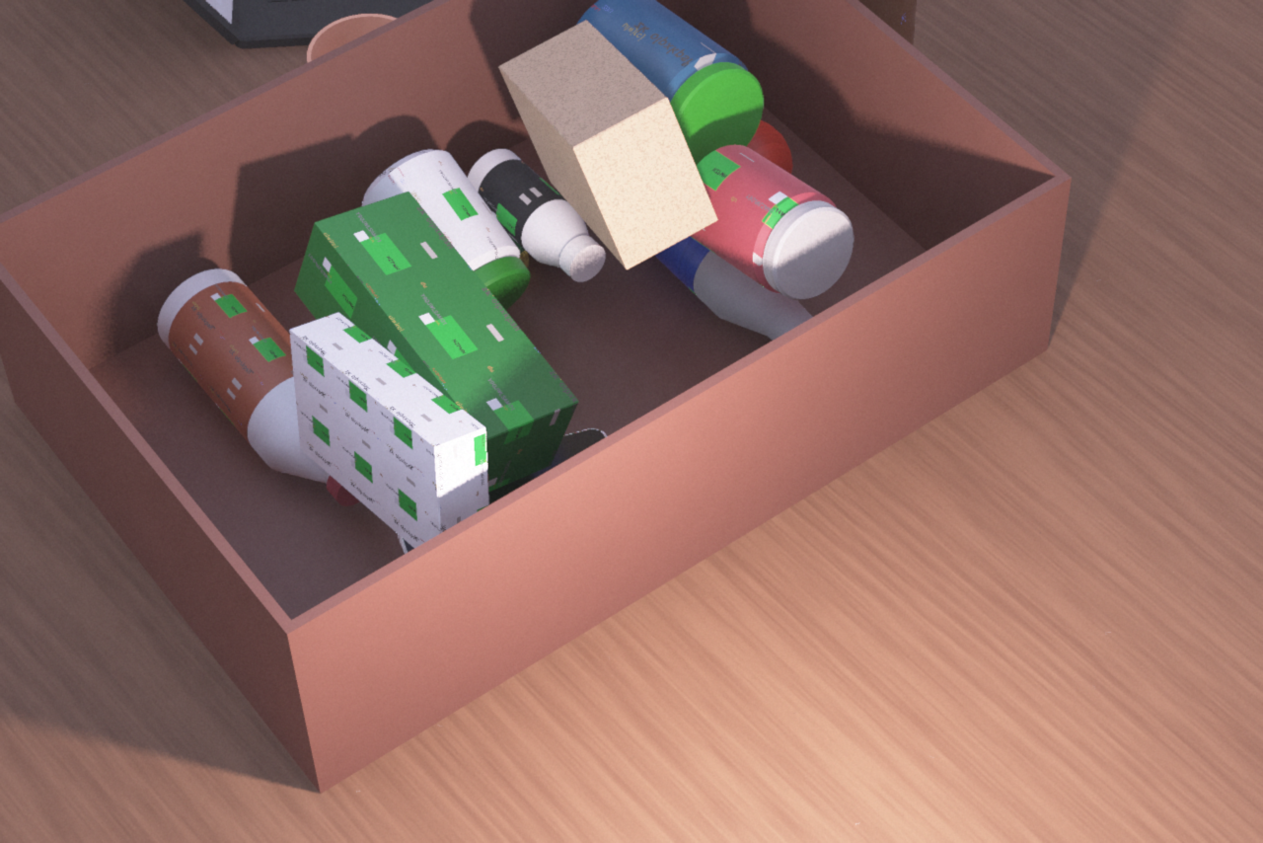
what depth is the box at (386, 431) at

1.68 meters

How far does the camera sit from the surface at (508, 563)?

1.66 meters

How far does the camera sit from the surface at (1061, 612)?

1.77 meters

